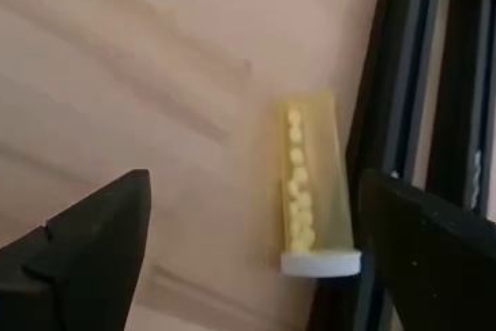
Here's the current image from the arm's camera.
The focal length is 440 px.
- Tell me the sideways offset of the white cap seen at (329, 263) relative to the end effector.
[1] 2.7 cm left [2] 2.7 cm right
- 2
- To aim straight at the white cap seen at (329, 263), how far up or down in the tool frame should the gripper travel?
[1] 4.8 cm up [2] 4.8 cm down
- 2
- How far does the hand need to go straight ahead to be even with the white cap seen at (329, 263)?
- 2.8 cm.
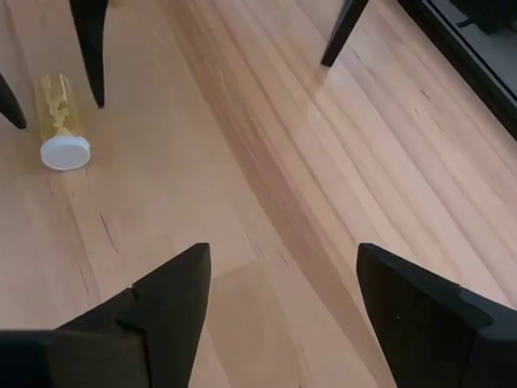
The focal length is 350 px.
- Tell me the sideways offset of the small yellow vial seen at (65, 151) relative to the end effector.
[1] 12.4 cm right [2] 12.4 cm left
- 2
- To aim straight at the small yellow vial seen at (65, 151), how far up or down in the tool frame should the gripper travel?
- 0.6 cm up.
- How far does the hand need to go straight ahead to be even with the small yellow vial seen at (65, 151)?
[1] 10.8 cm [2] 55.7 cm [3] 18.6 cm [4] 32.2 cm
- 1
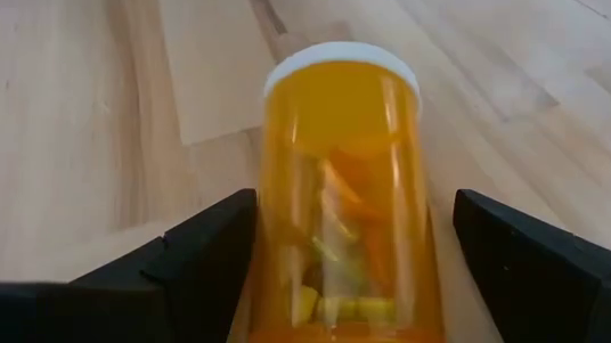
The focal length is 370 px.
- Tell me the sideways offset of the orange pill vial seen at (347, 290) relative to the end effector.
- 0.6 cm left.
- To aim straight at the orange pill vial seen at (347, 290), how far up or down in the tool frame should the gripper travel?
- 0.5 cm down.
